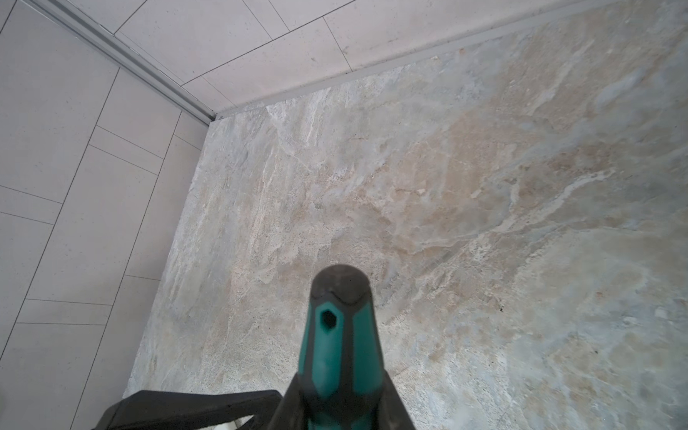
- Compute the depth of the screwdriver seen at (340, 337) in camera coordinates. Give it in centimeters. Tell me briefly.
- Close to 6.5 cm.
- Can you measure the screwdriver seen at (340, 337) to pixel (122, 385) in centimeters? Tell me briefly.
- They're about 71.6 cm apart.
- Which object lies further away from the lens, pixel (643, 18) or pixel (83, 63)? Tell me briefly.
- It would be pixel (83, 63).
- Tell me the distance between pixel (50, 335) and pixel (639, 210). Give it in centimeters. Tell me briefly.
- Just about 80.9 cm.
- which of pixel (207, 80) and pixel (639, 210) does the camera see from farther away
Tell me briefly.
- Pixel (207, 80).
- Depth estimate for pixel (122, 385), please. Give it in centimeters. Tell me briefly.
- About 50.7 cm from the camera.
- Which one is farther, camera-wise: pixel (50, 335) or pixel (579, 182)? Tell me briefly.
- Pixel (50, 335) sits farther back.
